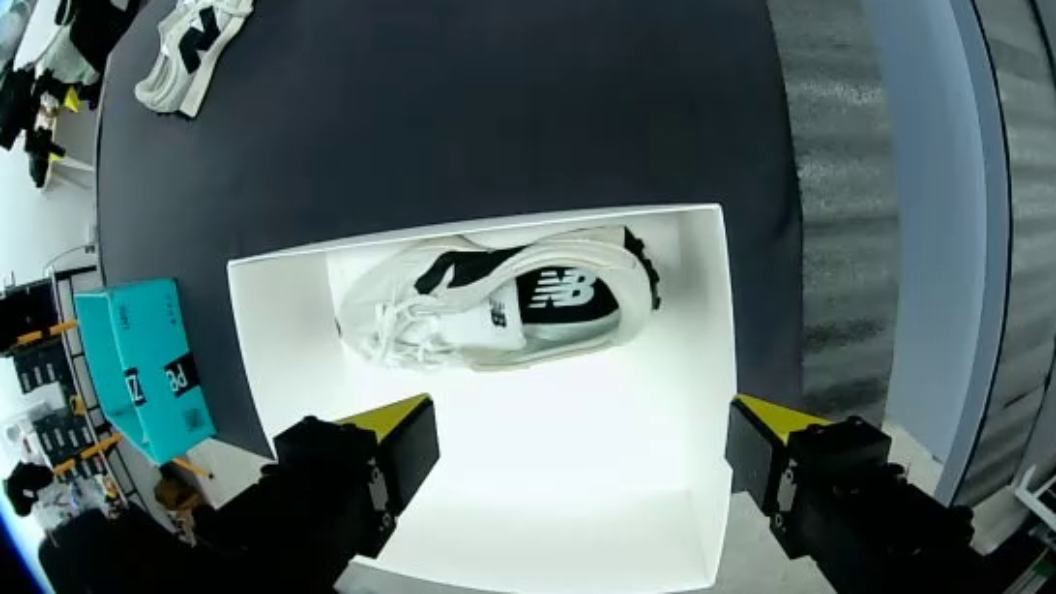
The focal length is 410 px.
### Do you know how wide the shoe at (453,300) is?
It's about 8.8 cm across.

